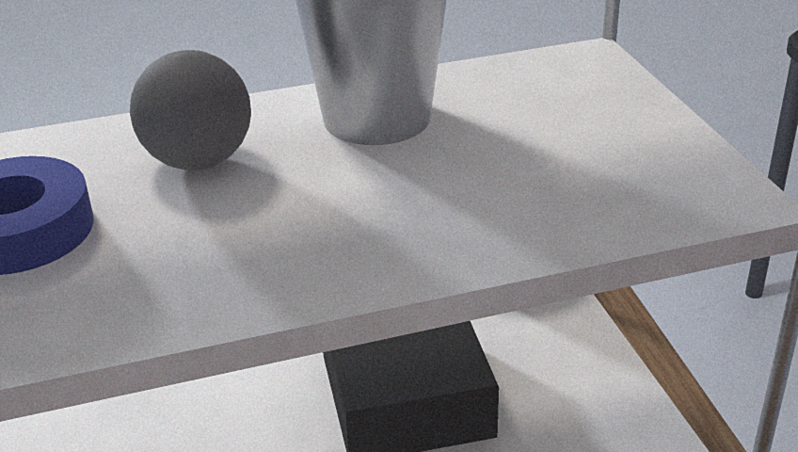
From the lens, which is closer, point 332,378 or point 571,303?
point 332,378

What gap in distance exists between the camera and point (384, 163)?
1.693 feet

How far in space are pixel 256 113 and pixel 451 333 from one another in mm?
177

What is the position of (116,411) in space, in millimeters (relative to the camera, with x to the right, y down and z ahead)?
(-171, 112, 644)

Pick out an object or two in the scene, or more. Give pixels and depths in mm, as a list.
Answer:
- ball (190, 109): 478 mm

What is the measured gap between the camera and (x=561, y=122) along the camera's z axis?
544mm

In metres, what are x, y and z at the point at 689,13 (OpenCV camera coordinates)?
(0.751, -0.549, 2.749)

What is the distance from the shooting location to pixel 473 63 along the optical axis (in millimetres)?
604

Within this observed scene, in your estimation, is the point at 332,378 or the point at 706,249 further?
the point at 332,378

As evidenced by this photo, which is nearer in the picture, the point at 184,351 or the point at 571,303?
the point at 184,351

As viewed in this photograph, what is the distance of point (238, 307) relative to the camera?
42.7 cm

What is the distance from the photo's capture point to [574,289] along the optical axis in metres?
0.447

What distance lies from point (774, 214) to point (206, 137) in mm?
256

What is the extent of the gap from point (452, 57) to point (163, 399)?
2.008 metres

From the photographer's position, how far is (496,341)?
68.7 centimetres

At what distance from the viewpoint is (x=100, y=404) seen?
649 mm

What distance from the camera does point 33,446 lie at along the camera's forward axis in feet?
2.039
